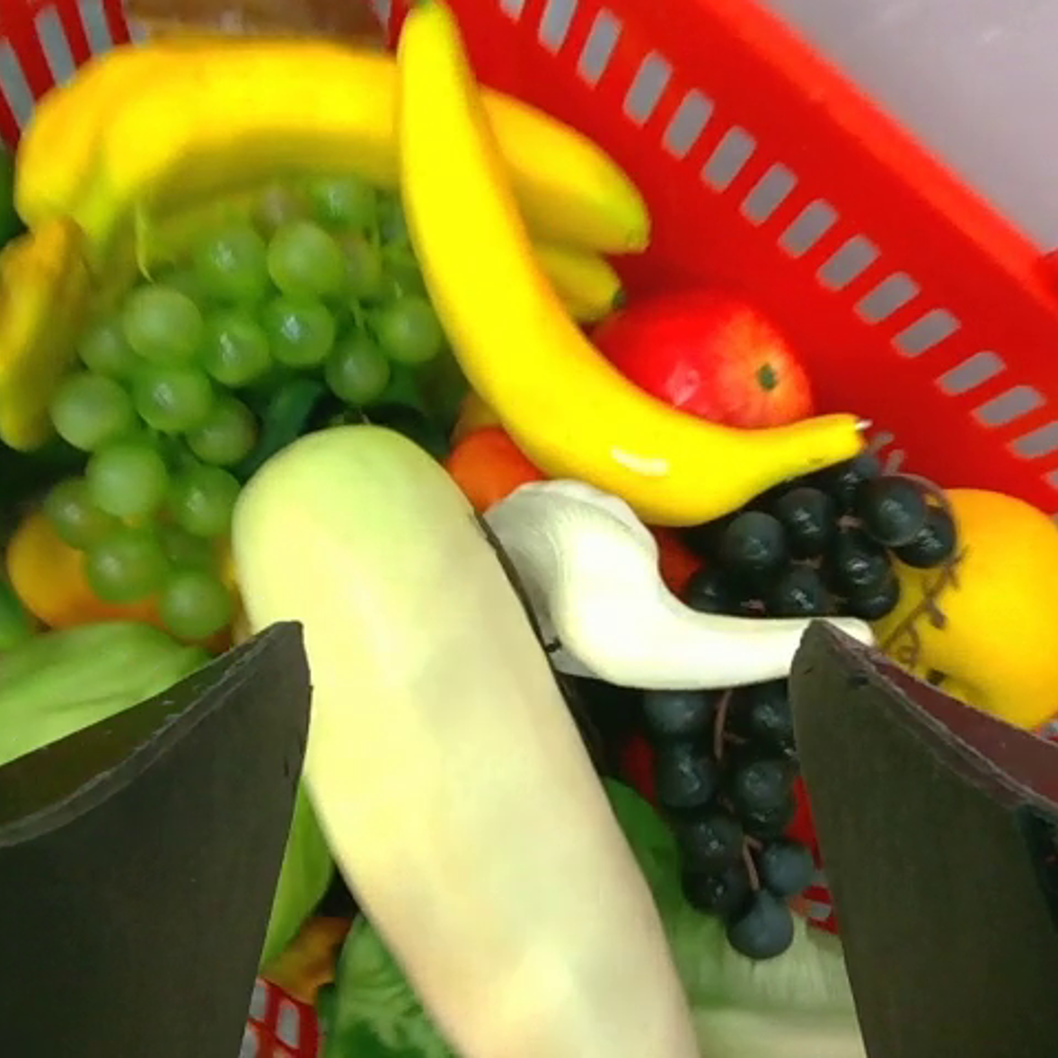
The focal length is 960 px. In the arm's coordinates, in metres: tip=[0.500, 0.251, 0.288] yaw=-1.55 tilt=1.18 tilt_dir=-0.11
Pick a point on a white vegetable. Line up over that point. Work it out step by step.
White vegetable: pixel (638, 640)
Where the gripper would land: (466, 685)
Error right in the picture ~ 0.043 m
Error up in the picture ~ 0.014 m
Picture right, in the arm's axes = (cos(yaw), sin(yaw)) = (cos(-1.55), sin(-1.55)) = (0.021, -1.000)
Picture up, in the arm's axes = (-sin(yaw), cos(yaw)) = (1.000, 0.021)
Move = error right * picture right + error up * picture up = 0.043 * (0.021, -1.000) + 0.014 * (1.000, 0.021) = (0.015, -0.043) m
New position = tip + move = (0.500, 0.251) + (0.015, -0.043) = (0.515, 0.208) m
Distance to move = sqrt(0.015**2 + (-0.043)**2) = 0.046 m
Lined up to begin with (within 0.02 m)? 0.046 >= 0.02, so no
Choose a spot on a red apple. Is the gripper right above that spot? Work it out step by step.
Red apple: pixel (691, 342)
Where the gripper would land: (466, 685)
Error right in the picture ~ 0.071 m
Error up in the picture ~ 0.108 m
Picture right, in the arm's axes = (cos(yaw), sin(yaw)) = (cos(-1.55), sin(-1.55)) = (0.021, -1.000)
Picture up, in the arm's axes = (-sin(yaw), cos(yaw)) = (1.000, 0.021)
Move = error right * picture right + error up * picture up = 0.071 * (0.021, -1.000) + 0.108 * (1.000, 0.021) = (0.109, -0.069) m
New position = tip + move = (0.500, 0.251) + (0.109, -0.069) = (0.609, 0.182) m
Distance to move = sqrt(0.109**2 + (-0.069)**2) = 0.129 m
Lined up (within 0.02 m)? 0.129 >= 0.02, so no
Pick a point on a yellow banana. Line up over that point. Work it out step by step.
Yellow banana: pixel (684, 463)
Where the gripper would land: (466, 685)
Error right in the picture ~ 0.059 m
Error up in the picture ~ 0.062 m
Picture right, in the arm's axes = (cos(yaw), sin(yaw)) = (cos(-1.55), sin(-1.55)) = (0.021, -1.000)
Picture up, in the arm's axes = (-sin(yaw), cos(yaw)) = (1.000, 0.021)
Move = error right * picture right + error up * picture up = 0.059 * (0.021, -1.000) + 0.062 * (1.000, 0.021) = (0.063, -0.058) m
New position = tip + move = (0.500, 0.251) + (0.063, -0.058) = (0.563, 0.193) m
Distance to move = sqrt(0.063**2 + (-0.058)**2) = 0.086 m
Lined up to begin with (within 0.02 m)? 0.086 >= 0.02, so no
